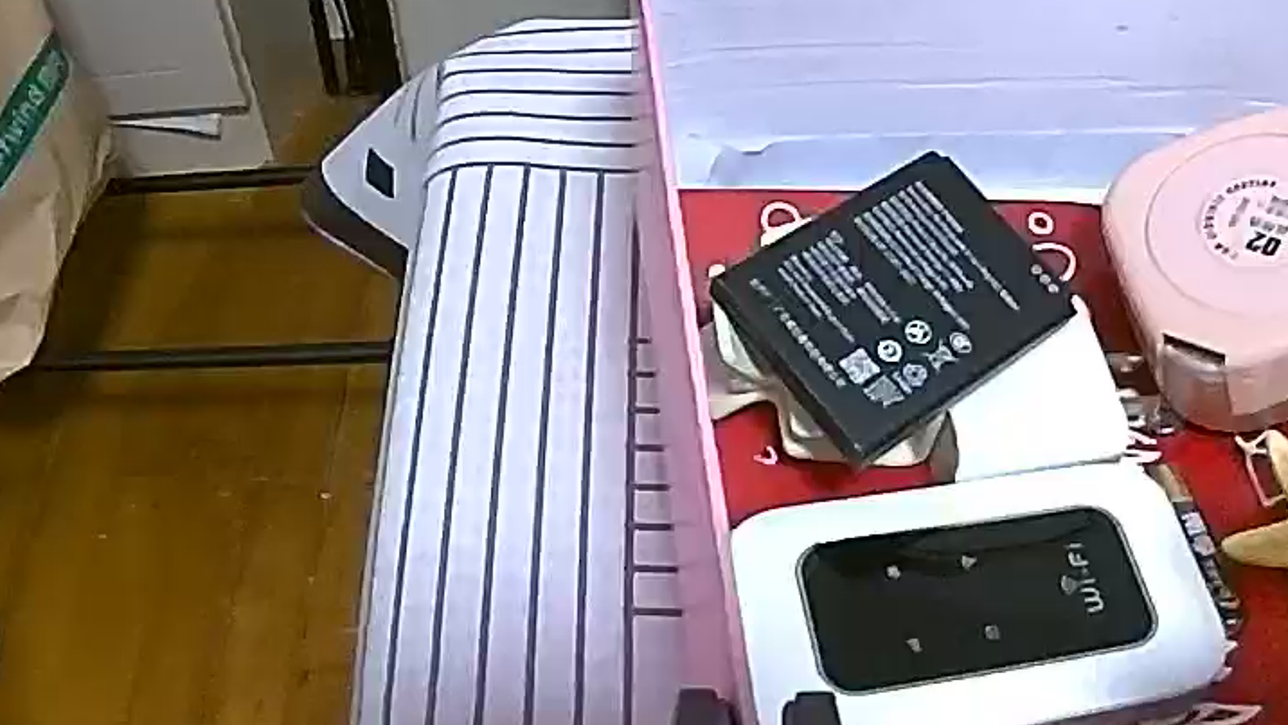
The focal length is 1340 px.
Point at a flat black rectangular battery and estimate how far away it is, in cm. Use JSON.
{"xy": [898, 310], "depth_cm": 27.8}
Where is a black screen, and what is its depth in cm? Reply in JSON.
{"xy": [970, 625], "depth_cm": 25.9}
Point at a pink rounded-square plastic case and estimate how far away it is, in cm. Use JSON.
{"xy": [1267, 265], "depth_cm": 29.2}
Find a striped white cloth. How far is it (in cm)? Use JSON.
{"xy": [511, 418], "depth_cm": 31.0}
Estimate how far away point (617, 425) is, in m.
0.309
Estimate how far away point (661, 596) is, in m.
0.283
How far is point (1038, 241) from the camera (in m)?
0.340
